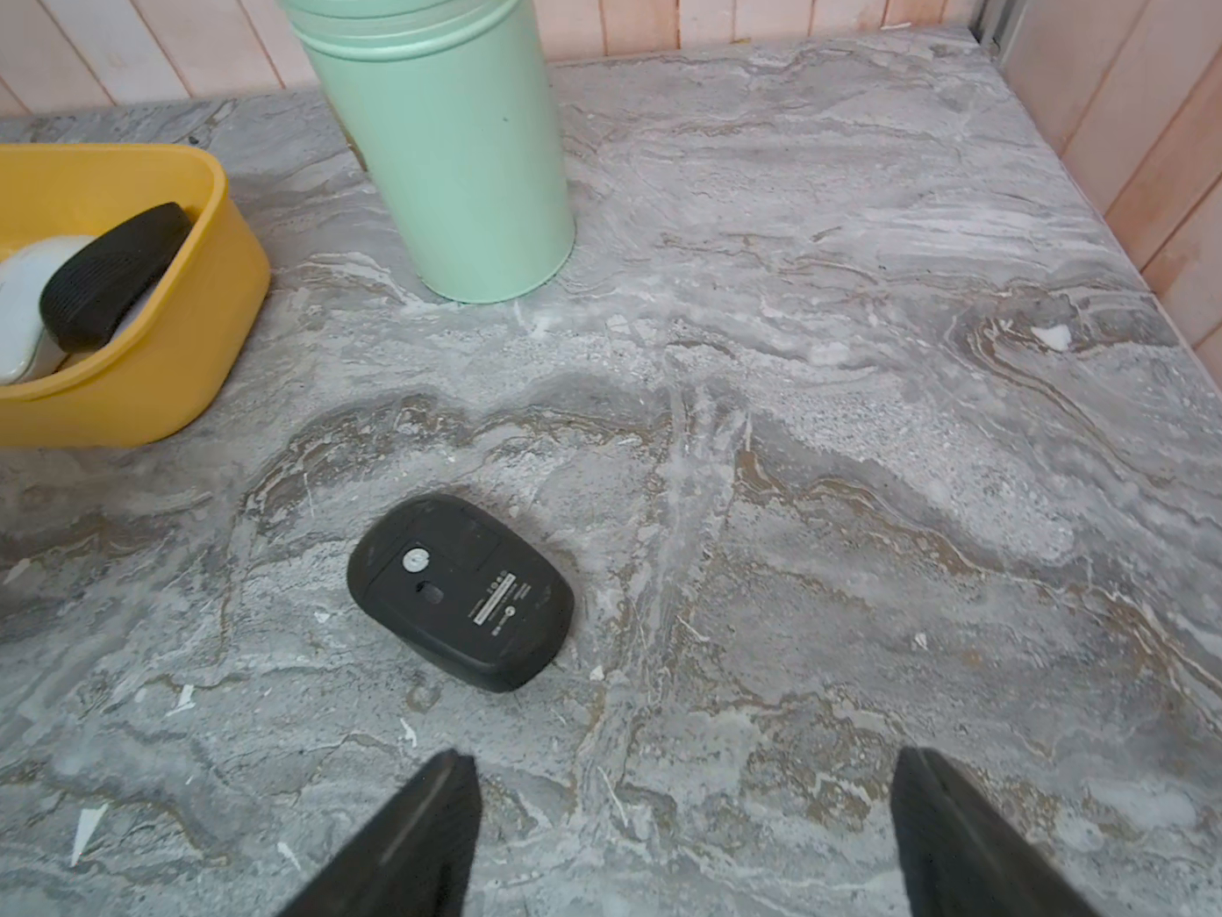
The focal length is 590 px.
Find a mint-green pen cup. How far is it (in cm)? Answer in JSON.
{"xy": [429, 55], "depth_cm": 25.7}
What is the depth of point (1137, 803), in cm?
23.4
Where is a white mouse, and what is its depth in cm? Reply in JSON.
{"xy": [2, 348], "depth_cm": 32.3}
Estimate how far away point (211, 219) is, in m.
0.317
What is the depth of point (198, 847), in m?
0.233
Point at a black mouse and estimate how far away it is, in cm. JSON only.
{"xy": [446, 575], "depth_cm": 25.5}
